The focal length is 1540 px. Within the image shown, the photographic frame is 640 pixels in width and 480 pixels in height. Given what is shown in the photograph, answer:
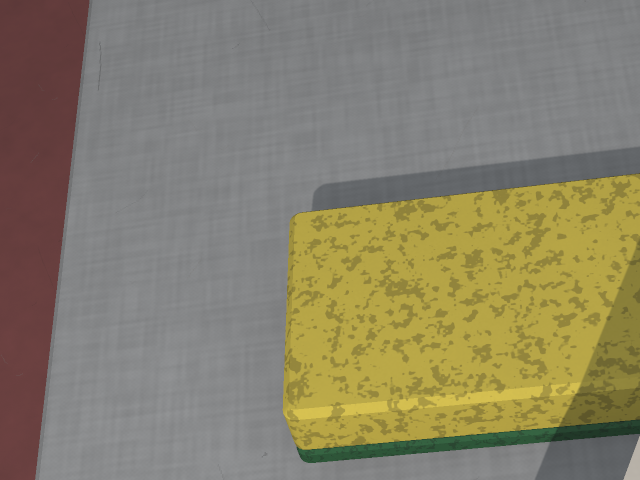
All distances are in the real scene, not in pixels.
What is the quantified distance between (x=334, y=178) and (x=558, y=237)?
0.09m

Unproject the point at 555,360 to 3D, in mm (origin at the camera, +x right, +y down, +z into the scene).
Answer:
(61, 31, 400)

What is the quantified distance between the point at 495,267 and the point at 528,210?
2.2 centimetres

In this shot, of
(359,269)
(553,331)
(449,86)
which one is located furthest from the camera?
(449,86)

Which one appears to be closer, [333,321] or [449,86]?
[333,321]

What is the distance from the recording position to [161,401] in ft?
1.47

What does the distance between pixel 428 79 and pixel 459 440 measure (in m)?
0.14

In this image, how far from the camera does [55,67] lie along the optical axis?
5.670 feet

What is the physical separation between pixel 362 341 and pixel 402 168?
0.289 feet

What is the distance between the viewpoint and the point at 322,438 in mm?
413

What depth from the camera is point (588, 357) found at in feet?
1.31

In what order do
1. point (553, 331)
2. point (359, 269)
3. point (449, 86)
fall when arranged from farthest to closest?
1. point (449, 86)
2. point (359, 269)
3. point (553, 331)

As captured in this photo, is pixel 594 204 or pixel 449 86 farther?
pixel 449 86

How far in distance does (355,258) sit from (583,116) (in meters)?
0.10

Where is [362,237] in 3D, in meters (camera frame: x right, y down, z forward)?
(0.012, -0.001, 0.439)

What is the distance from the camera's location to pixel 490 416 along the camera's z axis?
0.40 metres

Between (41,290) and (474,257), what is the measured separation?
1139mm

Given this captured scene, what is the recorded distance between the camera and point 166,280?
0.48 metres

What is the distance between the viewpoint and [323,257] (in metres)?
0.44

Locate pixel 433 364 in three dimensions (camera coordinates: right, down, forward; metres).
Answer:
(0.030, 0.033, 0.407)

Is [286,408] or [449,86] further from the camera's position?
[449,86]

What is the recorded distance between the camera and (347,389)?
407 millimetres

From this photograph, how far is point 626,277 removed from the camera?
1.353 feet
